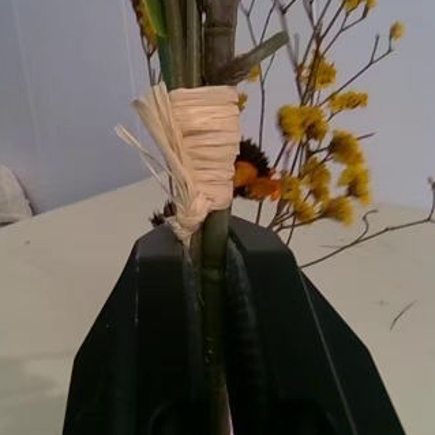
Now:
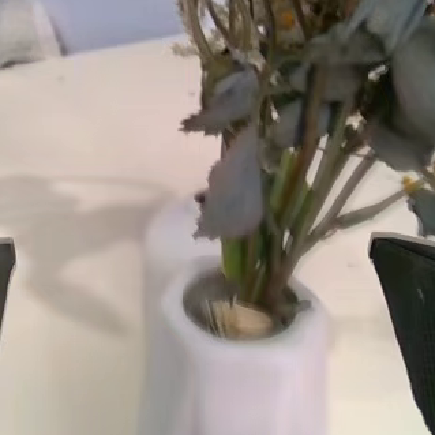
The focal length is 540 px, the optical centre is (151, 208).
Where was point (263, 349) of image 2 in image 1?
out of view
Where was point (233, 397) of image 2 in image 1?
out of view
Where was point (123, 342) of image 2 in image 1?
out of view
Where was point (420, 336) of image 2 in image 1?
on the gripper
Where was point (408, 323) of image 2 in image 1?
on the gripper
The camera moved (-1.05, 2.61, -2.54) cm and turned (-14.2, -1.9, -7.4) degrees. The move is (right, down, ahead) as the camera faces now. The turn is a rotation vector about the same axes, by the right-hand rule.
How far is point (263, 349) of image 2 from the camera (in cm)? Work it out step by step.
Same point in image 1: out of view, so can't triangulate
Estimated depth ≈ 14.2 cm
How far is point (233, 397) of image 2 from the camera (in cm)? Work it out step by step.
Same point in image 1: out of view, so can't triangulate
Estimated depth ≈ 14.7 cm
